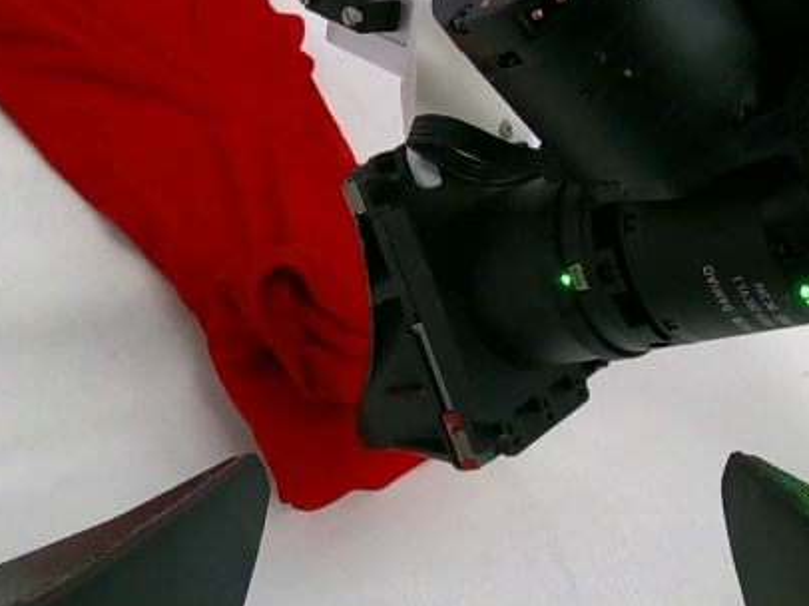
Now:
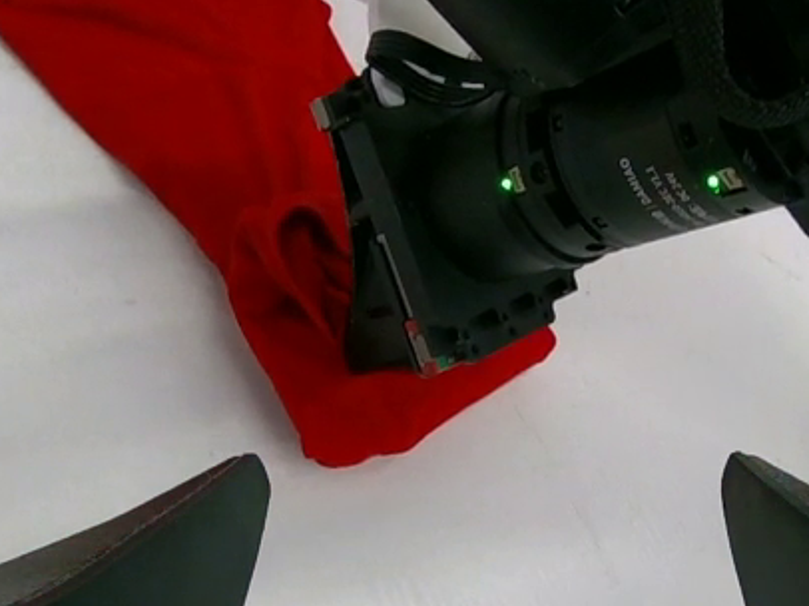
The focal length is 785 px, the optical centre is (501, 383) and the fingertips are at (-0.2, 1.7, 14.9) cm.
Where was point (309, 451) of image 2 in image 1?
[286, 496]
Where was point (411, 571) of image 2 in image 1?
out of view
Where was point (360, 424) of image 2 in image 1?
[336, 467]
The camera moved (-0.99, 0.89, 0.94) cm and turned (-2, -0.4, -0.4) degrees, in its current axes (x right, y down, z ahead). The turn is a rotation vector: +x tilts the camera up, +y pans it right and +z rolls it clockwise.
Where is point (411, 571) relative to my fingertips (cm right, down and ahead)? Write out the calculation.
Match in image 1: out of view, so can't triangulate
Depth by eye ≈ 34.4 cm
Right of the camera = (x - centre x) · depth / focal length = (411 - 501) · 34.4 / 785 = -3.9 cm
Down from the camera = (y - centre y) · depth / focal length = (571 - 383) · 34.4 / 785 = 8.2 cm
From the fingertips = (right, down, depth) - fingertips = (-3.9, 8.2, 34.4) - (-0.2, 1.7, 14.9) = (-3.7, 6.5, 19.5) cm
Would the fingertips close on that exact spot? no
